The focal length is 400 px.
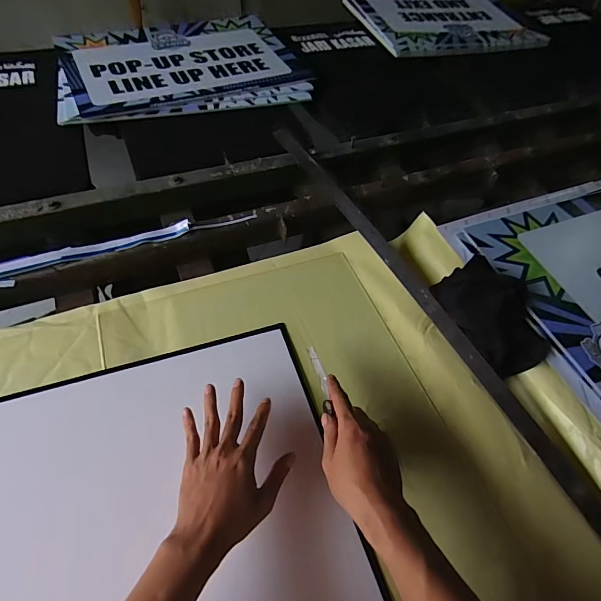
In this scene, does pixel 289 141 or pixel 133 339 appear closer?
pixel 133 339

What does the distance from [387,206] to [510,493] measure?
539mm

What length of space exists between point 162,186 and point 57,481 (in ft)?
1.633

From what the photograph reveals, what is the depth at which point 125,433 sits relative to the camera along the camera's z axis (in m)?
0.557

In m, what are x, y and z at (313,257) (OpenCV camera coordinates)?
(0.023, -0.075, 0.702)

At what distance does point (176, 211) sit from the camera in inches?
31.19

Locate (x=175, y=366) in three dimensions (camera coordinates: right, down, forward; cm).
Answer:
(-18.2, 9.7, 58.7)

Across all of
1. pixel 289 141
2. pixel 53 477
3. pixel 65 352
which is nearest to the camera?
pixel 53 477

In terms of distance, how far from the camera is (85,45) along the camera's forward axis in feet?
3.448

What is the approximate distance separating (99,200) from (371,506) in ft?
2.195

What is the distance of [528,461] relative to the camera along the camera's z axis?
0.530 m

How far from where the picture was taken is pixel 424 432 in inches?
21.31

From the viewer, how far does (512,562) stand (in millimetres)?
466

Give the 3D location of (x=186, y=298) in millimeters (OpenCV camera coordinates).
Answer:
(-182, -3, 647)

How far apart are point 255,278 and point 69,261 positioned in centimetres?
29.0

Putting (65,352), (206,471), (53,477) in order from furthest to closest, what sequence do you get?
(65,352) > (53,477) > (206,471)

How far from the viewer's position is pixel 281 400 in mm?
546

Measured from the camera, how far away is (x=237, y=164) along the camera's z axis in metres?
0.804

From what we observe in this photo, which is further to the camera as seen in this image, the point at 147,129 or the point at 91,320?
the point at 147,129

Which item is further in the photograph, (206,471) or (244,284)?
(244,284)

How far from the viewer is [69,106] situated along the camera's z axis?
886 mm

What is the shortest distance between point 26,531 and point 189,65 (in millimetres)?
1038

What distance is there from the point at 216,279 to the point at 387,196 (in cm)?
37.7
